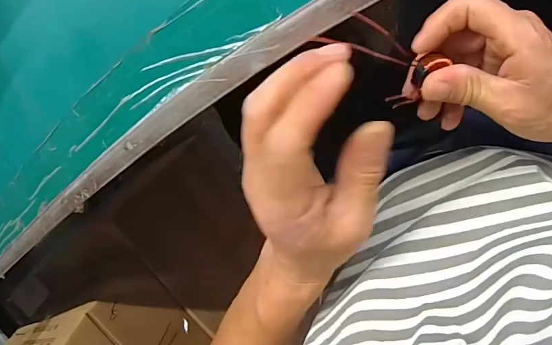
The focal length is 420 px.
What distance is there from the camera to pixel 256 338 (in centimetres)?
30.1

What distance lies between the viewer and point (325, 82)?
0.583 feet

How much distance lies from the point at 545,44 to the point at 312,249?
17.3cm

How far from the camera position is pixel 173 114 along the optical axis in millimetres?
281

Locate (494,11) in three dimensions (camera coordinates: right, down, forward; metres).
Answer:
(0.115, -0.088, 0.191)

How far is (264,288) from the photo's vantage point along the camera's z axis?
29.4 centimetres

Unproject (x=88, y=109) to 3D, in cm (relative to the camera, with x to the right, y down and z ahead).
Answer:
(-14.7, -4.8, 29.9)

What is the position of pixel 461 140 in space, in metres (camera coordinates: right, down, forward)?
(0.166, -0.029, 0.348)

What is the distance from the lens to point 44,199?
0.35 metres

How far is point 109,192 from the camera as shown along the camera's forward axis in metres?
1.07

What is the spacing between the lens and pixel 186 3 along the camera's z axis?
0.806ft

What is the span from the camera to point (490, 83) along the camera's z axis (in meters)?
0.21

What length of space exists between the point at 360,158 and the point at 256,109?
0.187 ft

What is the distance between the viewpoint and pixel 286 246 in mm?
225
